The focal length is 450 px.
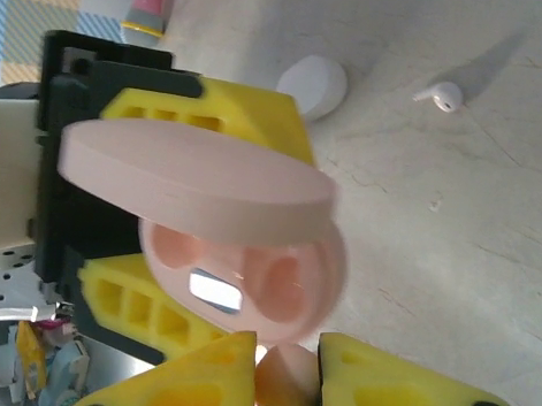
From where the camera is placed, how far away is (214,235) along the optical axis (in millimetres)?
73

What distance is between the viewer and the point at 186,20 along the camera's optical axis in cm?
52.5

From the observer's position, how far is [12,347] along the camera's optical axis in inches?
49.09

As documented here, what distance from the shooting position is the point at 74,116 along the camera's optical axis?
0.138m

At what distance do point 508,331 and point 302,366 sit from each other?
19.7 centimetres

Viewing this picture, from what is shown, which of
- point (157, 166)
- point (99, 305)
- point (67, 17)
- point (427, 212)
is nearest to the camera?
point (157, 166)

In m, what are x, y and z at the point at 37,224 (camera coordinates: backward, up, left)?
(-0.159, -0.008, 0.081)

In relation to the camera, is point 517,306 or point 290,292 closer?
point 290,292

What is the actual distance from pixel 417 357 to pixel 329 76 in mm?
193

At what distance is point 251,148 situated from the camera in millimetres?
95

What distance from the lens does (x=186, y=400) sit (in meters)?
0.073

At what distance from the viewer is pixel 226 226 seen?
7.3 centimetres

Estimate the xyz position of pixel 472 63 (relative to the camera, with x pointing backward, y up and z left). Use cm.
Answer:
(-24.9, 7.9, -11.4)

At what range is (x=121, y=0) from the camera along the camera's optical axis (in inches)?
25.39

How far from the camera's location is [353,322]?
32.5 cm

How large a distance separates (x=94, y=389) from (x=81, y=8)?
63.8cm

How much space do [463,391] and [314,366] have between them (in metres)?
0.029

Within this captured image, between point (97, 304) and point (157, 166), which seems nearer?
point (157, 166)

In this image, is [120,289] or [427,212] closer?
[120,289]

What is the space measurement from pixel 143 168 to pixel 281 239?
0.026 metres

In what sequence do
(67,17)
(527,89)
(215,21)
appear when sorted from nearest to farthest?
(527,89), (215,21), (67,17)

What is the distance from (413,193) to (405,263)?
0.045 m

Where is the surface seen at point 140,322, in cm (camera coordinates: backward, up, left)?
(-13.6, -3.5, 3.8)
